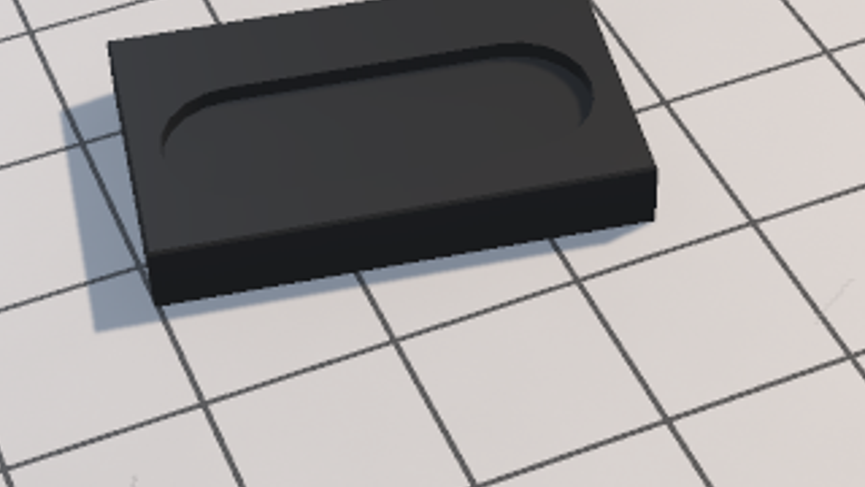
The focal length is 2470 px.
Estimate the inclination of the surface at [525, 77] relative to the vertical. About 90°.
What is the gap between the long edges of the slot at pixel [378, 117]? About 2.6 cm.
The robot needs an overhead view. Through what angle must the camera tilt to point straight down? About 44°.
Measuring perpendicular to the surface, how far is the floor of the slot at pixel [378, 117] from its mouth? About 0.3 cm.
